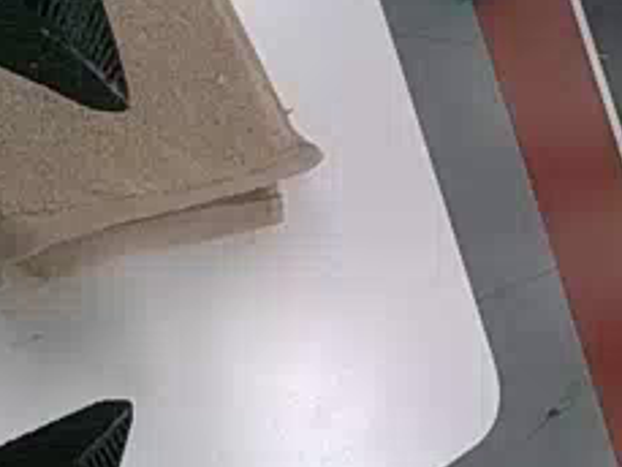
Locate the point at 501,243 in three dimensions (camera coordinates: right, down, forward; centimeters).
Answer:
(60.2, 3.0, 181.9)

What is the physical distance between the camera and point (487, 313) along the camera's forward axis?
1.687 m

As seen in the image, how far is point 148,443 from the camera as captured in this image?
24.9 centimetres

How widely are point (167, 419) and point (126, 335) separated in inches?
1.58

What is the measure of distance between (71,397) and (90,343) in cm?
2.2

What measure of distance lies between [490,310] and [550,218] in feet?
1.770

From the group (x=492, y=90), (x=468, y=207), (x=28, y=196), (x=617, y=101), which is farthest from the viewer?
(x=617, y=101)

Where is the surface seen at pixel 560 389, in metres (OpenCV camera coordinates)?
(0.803, 0.502, 1.814)

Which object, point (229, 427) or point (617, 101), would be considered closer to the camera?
point (229, 427)

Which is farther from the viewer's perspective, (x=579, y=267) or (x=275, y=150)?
(x=579, y=267)

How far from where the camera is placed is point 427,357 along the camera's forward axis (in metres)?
0.356

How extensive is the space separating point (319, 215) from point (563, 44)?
251.8 centimetres

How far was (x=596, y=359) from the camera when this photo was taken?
198.8 cm

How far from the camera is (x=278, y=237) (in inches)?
12.36

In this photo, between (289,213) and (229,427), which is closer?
(229,427)

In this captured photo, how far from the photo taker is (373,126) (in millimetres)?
377

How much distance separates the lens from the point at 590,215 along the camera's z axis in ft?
7.304

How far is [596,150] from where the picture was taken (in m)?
2.404

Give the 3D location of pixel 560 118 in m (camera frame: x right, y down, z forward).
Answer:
(0.996, -0.460, 2.283)

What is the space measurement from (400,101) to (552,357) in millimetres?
1680

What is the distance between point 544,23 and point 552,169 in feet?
2.289

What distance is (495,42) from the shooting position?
2.120 meters

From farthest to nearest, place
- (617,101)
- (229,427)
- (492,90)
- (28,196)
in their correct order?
(617,101) > (492,90) > (229,427) > (28,196)
